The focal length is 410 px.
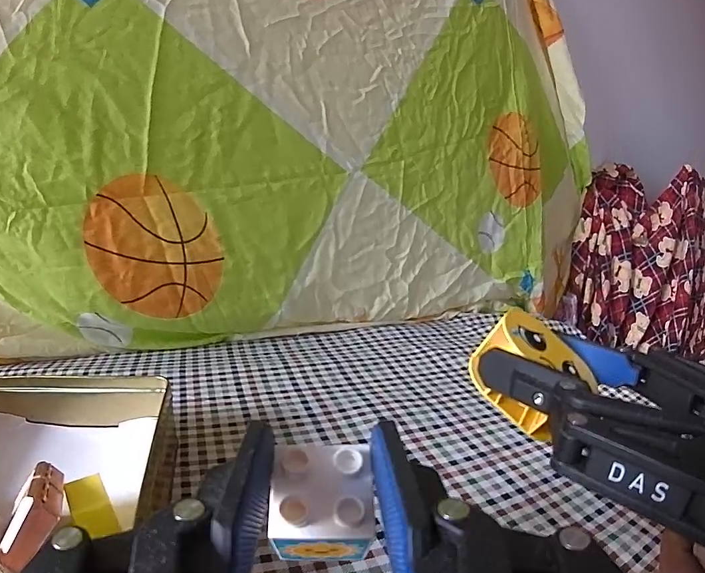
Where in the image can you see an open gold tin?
[153,408]

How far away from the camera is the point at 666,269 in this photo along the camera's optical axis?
0.69m

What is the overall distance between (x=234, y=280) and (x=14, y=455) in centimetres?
29.6

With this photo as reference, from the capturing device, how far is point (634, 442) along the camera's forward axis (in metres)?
0.09

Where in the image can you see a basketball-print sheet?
(153, 142)

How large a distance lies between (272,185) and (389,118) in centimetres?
18.3

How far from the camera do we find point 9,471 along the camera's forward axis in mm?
189

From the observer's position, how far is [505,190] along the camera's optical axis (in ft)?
2.02

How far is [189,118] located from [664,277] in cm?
92.3

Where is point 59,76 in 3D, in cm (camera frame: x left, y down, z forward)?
(29.3, -23.0, 29.9)

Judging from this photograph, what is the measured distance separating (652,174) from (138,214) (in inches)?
46.43

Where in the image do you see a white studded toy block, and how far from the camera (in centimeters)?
(320, 501), 10.4 centimeters

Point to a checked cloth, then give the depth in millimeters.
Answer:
(332, 381), 402 millimeters

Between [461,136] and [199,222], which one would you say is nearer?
[199,222]

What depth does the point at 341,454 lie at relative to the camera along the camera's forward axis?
4.51 inches

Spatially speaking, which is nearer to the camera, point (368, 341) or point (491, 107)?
point (368, 341)

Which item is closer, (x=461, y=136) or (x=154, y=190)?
(x=154, y=190)

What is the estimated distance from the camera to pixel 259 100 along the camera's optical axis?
41.6 centimetres

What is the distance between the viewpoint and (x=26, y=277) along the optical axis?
0.33 meters

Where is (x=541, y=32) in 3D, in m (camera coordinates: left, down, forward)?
(-0.370, -0.498, 0.613)

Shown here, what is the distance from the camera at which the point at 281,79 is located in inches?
16.61
